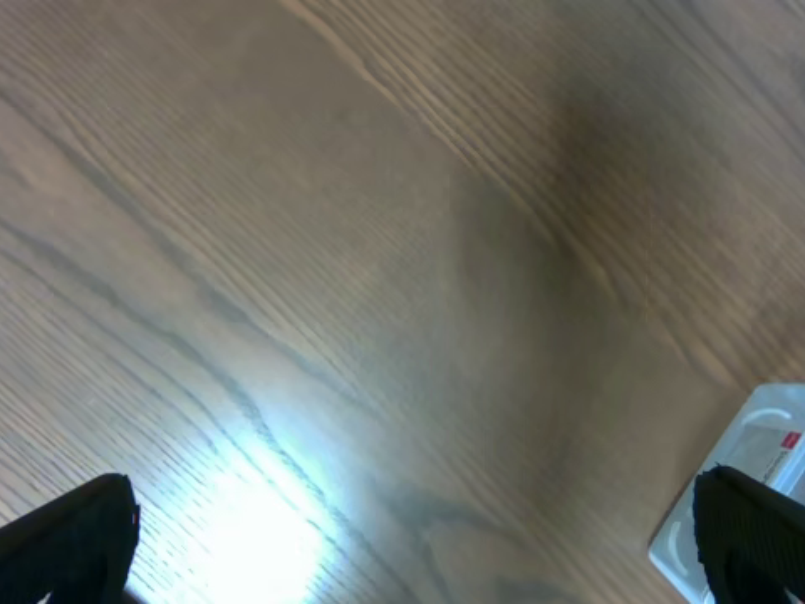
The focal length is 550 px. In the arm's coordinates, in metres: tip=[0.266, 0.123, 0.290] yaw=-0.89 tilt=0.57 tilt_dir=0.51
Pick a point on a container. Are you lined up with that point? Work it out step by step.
Container: at (804, 425)
Where the gripper would land: (386, 392)
Gap right in the picture ~ 0.253 m
Gap up in the picture ~ -0.013 m
Picture right, in the arm's axes = (cos(yaw), sin(yaw)) = (cos(-0.89), sin(-0.89)) = (0.629, -0.777)
Picture up, in the arm's axes = (-sin(yaw), cos(yaw)) = (0.777, 0.629)
Move = gap right * picture right + gap up * picture up = 0.253 * (0.629, -0.777) + (-0.013) * (0.777, 0.629) = (0.149, -0.205) m
Target = tip + move = (0.266, 0.123) + (0.149, -0.205) = (0.415, -0.082) m
Length of the move = sqrt(0.149**2 + (-0.205)**2) = 0.253 m
Lined up (within 0.02 m)? 0.253 >= 0.02, so no
